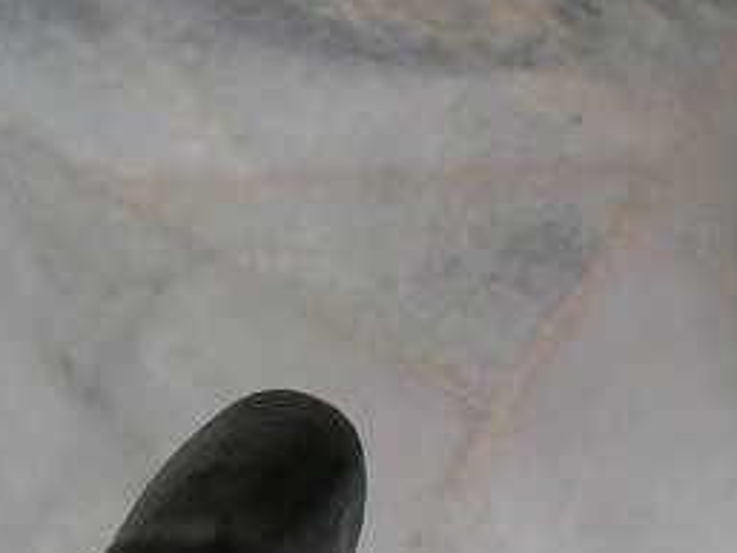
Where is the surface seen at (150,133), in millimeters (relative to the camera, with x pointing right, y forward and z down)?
(-95, 564, -62)

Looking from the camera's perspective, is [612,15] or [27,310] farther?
[27,310]

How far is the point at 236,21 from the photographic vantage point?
55.1 cm

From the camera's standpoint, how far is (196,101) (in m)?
0.56

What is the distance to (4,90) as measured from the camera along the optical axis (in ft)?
1.91

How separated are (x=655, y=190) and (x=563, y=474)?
13.4cm

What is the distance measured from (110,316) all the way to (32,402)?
5.8cm

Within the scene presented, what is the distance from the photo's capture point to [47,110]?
57.6 cm

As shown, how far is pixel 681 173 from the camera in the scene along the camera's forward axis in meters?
0.50

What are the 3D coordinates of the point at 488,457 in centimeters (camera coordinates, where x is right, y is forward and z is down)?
(5.5, 53.0, 8.3)

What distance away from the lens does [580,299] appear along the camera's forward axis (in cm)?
51.6

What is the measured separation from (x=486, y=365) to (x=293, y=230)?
10.5 centimetres

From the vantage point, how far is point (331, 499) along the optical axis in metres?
0.10

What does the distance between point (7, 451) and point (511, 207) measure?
0.881ft

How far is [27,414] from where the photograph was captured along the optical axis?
58.6 cm

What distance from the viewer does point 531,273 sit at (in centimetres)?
52.1

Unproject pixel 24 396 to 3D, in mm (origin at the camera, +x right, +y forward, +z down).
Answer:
(-159, 586, 59)

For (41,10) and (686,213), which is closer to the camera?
(686,213)

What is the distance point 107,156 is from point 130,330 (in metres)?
0.08
